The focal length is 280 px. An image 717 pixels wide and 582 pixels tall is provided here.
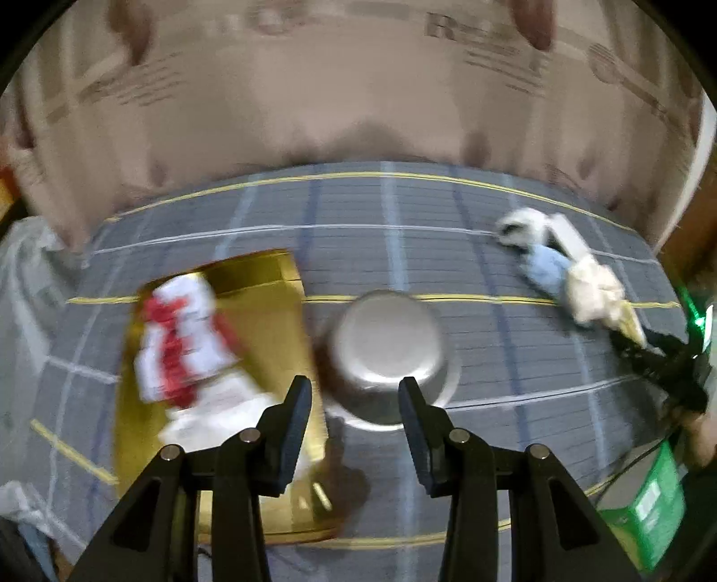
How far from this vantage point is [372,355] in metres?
0.192

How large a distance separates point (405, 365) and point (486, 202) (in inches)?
12.29

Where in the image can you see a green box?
(659,506)

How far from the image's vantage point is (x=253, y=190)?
0.376 metres

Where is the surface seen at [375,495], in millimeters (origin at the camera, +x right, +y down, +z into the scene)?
(16, 139, 169)

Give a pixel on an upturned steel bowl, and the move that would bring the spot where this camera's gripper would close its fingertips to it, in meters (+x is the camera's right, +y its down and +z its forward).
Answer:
(386, 340), offset (0.024, -0.011, 0.067)

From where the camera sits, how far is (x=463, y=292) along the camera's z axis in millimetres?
271

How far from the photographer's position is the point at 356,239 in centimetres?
31.5

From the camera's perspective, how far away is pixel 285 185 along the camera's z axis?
37.7cm

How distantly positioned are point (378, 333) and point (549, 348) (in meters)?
0.189

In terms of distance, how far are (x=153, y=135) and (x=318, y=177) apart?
31.6 cm

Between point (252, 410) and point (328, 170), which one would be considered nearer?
point (252, 410)

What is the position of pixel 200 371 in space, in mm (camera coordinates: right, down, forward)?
(-102, 42, 160)

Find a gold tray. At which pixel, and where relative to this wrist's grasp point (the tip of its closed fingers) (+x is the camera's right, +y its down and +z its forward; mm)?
(269, 285), offset (-87, -59, 144)

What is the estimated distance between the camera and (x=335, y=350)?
19.8cm

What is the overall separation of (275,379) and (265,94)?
37.1cm

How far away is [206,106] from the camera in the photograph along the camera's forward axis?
11.11 inches

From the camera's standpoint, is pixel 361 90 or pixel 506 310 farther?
pixel 361 90

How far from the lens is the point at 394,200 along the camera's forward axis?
0.354m

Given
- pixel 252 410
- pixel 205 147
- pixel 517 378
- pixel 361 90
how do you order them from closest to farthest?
pixel 252 410, pixel 517 378, pixel 361 90, pixel 205 147
